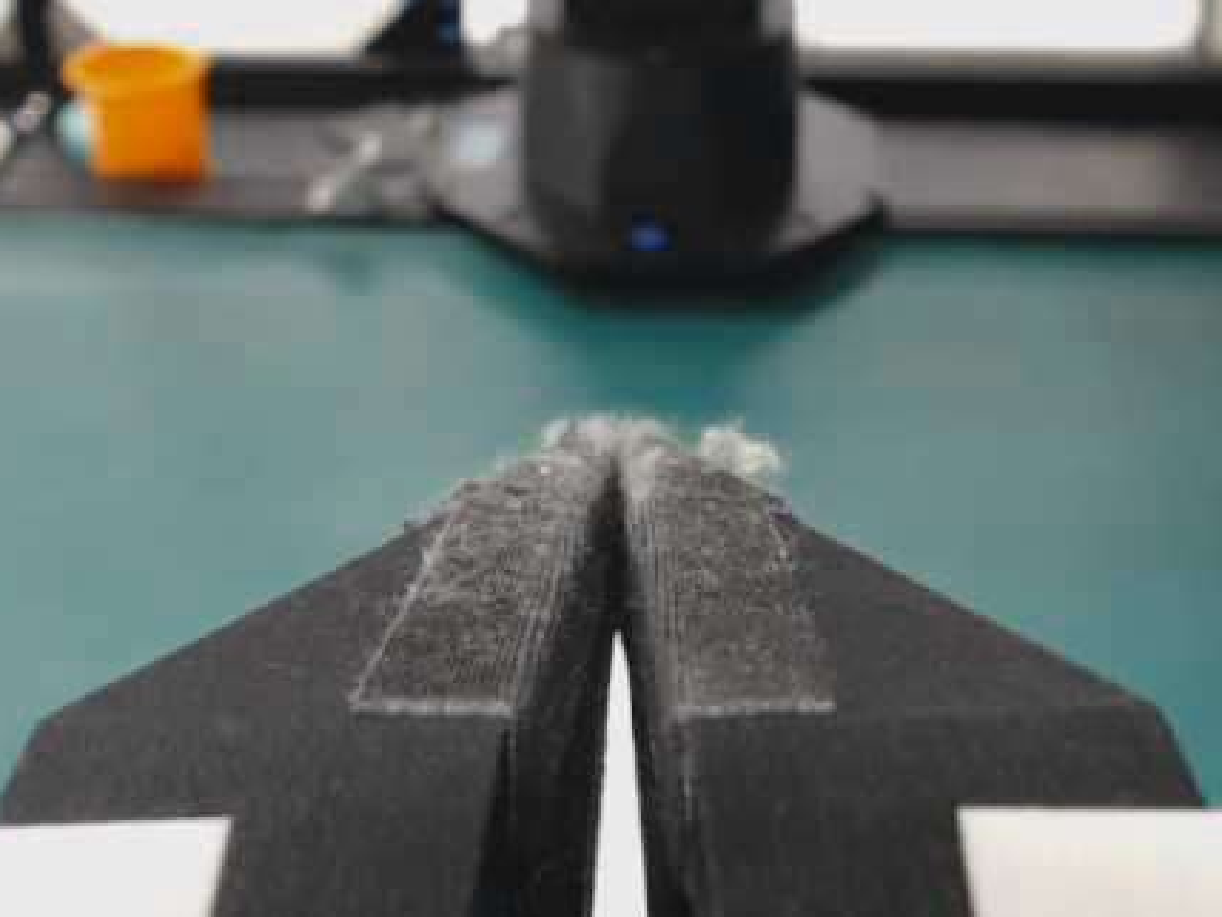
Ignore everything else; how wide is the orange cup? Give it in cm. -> 5.2cm
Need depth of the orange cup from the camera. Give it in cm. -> 84.5cm
